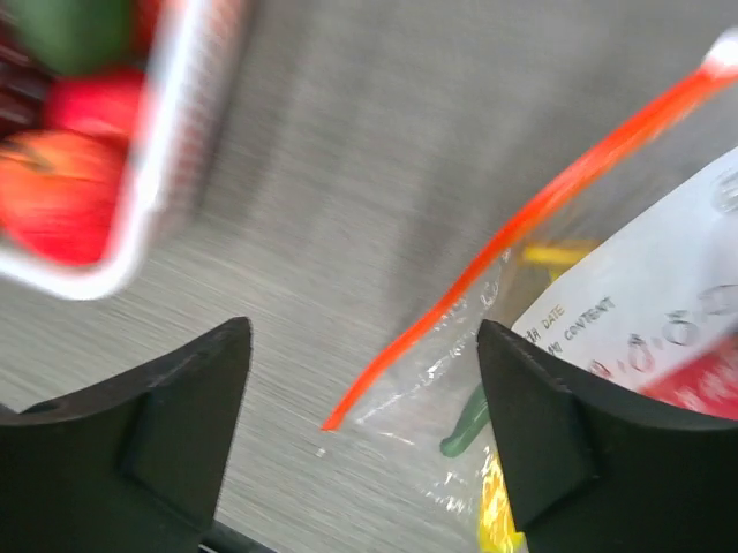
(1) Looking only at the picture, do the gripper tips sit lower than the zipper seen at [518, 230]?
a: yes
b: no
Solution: a
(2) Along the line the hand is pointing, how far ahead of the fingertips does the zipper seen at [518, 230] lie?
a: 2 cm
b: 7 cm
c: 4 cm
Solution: b
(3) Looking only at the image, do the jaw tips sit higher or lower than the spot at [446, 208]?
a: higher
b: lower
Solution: b
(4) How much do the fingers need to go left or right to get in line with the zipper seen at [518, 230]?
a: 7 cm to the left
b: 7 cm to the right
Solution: b
